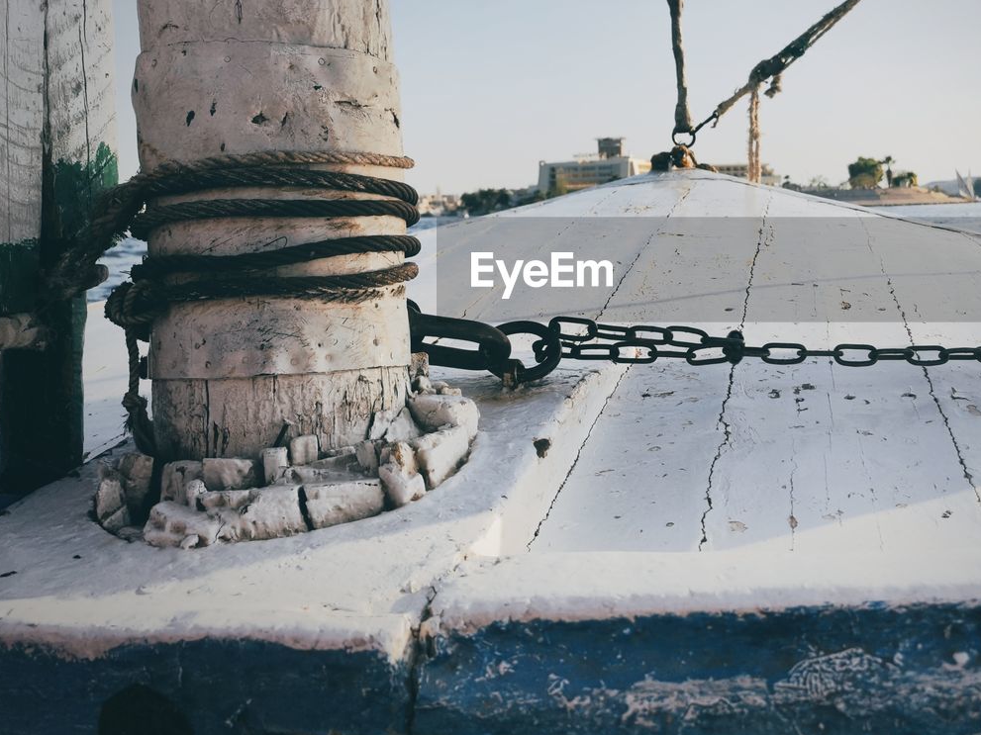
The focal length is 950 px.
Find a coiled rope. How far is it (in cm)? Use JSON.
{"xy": [237, 267], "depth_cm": 81.5}
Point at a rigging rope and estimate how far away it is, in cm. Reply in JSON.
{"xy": [807, 42], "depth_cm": 269.5}
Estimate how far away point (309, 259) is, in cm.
83.0
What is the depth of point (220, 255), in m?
0.823
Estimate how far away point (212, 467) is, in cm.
81.3
